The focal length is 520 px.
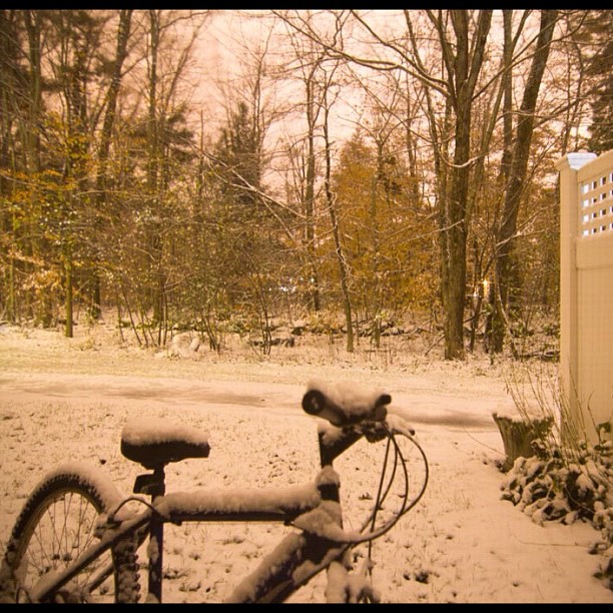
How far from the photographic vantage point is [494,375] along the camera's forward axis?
10.7 meters

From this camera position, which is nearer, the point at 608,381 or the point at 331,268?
the point at 608,381

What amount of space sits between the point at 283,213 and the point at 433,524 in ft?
41.2

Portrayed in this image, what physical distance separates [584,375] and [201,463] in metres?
3.70

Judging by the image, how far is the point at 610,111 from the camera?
14453 mm

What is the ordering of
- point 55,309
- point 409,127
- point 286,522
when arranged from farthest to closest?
point 55,309 → point 409,127 → point 286,522

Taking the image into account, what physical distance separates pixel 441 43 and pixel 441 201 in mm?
4031

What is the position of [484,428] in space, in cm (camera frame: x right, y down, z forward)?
(215, 148, 630)

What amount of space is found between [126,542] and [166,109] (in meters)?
16.3

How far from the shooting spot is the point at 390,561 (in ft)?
11.4

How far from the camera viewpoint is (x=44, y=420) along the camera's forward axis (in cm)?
626

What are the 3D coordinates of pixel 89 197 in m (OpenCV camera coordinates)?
(-6.57, -3.29, 15.77)

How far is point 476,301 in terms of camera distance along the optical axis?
15453 mm

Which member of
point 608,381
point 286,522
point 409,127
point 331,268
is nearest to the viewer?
point 286,522

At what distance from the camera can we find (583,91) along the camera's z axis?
14.7 metres

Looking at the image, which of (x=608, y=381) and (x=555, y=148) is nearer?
(x=608, y=381)

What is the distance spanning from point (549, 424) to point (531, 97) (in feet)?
40.6

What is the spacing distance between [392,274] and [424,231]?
1736 mm

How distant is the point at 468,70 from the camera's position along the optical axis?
1287 centimetres

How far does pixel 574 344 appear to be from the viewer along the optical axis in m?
4.93

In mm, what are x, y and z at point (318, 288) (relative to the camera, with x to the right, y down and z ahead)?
(358, -544, 16156)

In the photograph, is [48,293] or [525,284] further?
[48,293]

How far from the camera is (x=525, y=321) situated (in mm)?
15234
